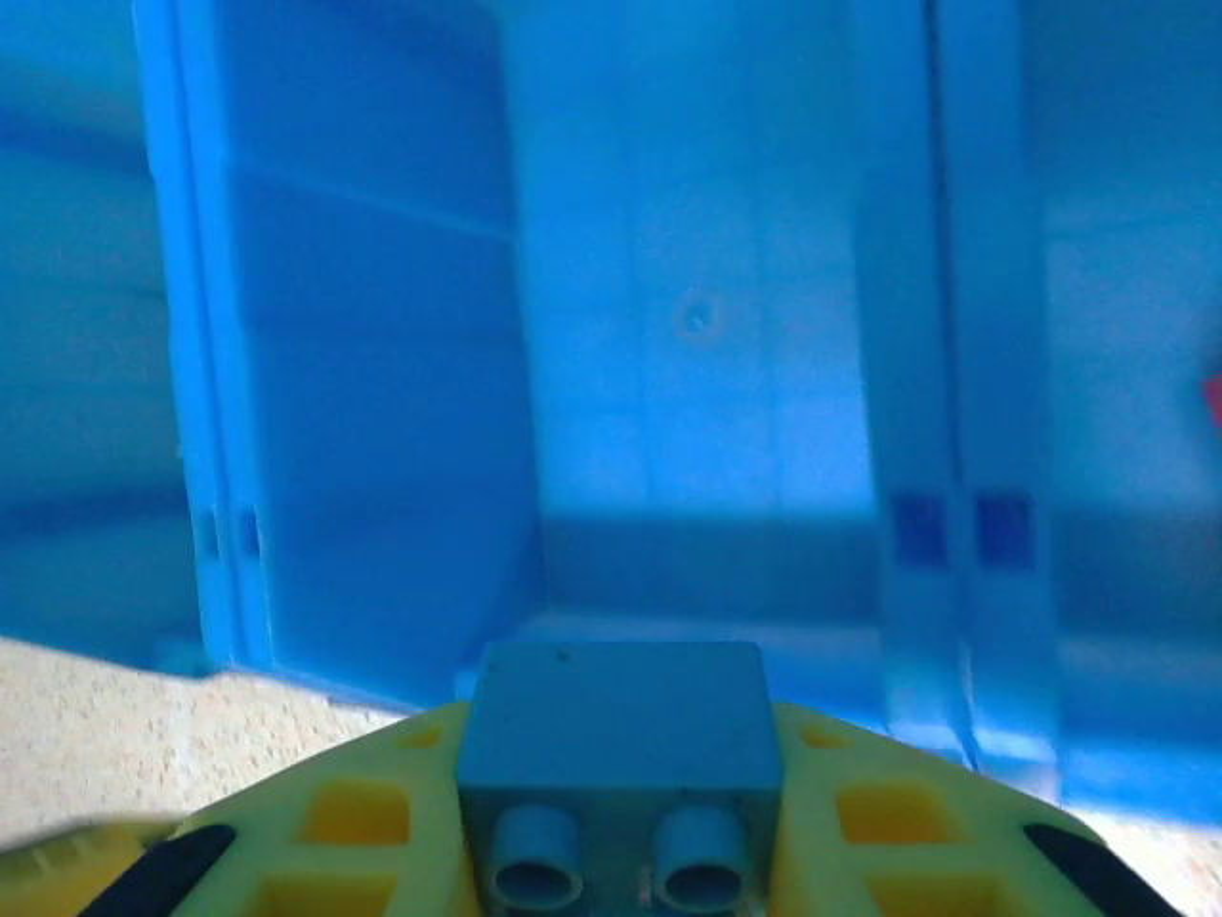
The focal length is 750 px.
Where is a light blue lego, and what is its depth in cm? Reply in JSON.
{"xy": [621, 793], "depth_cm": 7.2}
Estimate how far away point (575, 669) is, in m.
0.085
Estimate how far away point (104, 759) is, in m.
0.417
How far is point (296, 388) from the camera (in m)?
0.175
